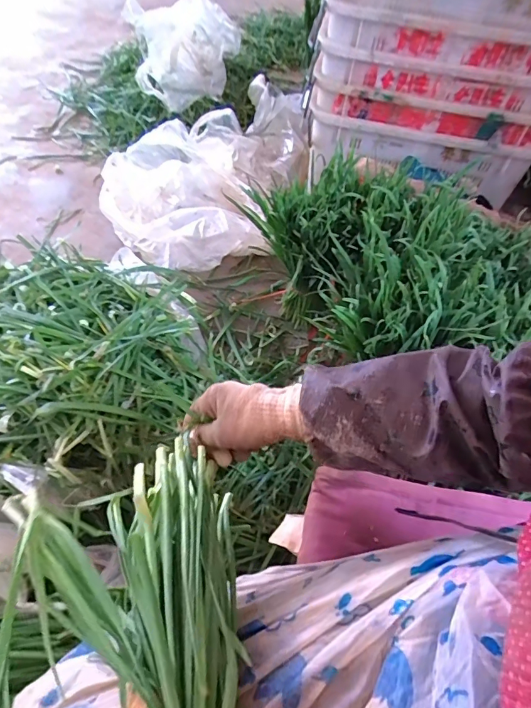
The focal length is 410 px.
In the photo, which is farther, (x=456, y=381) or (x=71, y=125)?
(x=71, y=125)

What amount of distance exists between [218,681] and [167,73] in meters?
1.605

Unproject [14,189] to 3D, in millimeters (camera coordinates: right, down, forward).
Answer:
(-781, -511, 1285)

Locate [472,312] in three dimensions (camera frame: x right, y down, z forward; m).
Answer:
(0.304, -0.060, 0.606)

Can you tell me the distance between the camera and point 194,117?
1.418 metres

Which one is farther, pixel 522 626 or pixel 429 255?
pixel 429 255

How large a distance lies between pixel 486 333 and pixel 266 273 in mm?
689

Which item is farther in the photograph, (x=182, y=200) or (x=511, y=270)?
(x=182, y=200)

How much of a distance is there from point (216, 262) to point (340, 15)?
1.990ft

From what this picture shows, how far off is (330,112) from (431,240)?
0.593 metres

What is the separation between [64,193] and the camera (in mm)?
1282

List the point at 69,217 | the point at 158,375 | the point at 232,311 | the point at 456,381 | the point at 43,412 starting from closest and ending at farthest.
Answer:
1. the point at 456,381
2. the point at 43,412
3. the point at 158,375
4. the point at 232,311
5. the point at 69,217

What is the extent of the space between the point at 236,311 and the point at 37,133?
1.038m

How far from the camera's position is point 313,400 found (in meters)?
0.367

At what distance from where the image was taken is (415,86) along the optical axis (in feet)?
3.164

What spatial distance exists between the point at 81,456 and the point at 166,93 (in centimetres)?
127.8

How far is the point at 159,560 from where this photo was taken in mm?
324

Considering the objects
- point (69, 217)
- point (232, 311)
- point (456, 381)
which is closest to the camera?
point (456, 381)

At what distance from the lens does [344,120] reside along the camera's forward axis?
3.332ft

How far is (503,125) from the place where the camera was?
0.981 metres

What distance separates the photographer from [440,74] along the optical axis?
3.069ft

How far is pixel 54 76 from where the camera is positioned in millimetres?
1664

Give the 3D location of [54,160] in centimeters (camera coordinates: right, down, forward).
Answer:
(-70.6, -64.9, 138.4)
